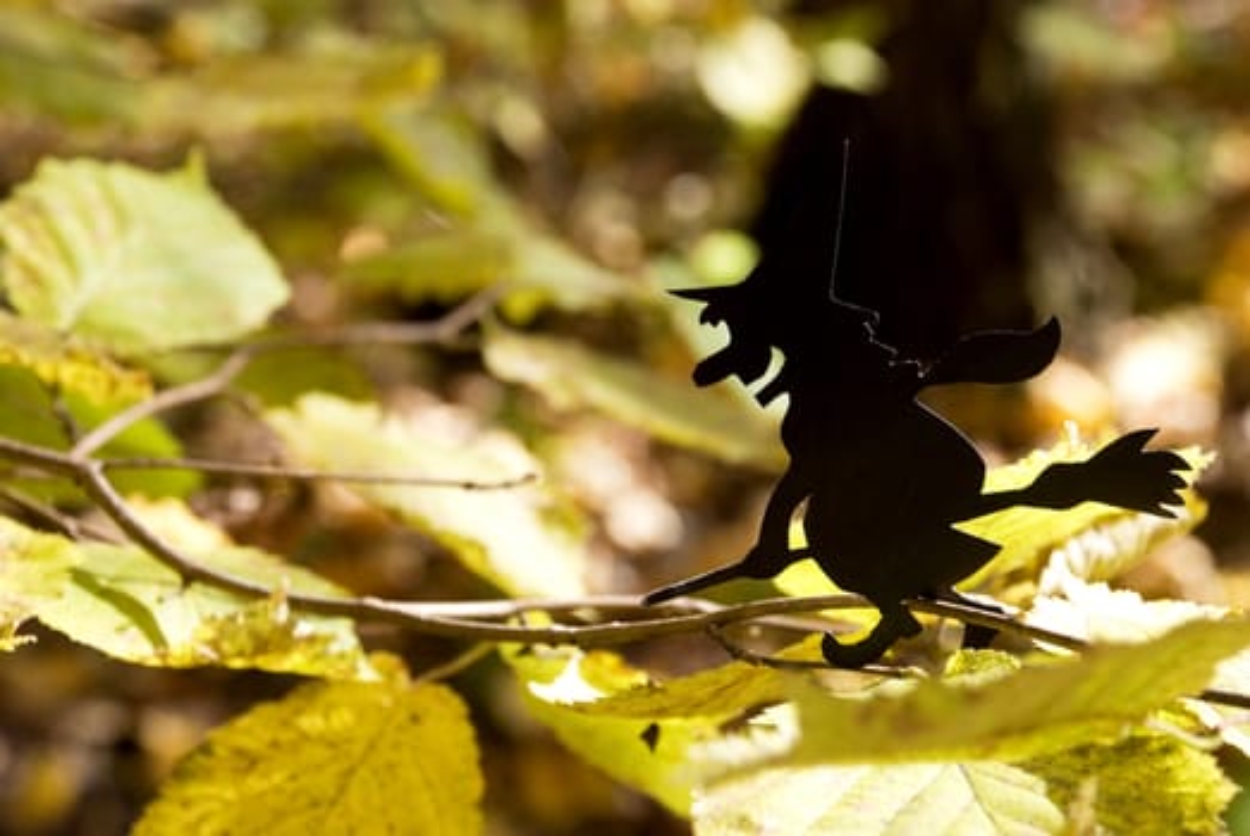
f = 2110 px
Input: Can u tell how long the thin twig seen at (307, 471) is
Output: Probably 9.4 centimeters.
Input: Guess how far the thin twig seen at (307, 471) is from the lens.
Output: It's about 46.3 centimeters away.
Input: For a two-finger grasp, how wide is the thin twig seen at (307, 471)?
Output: Looks like 0.2 centimeters.
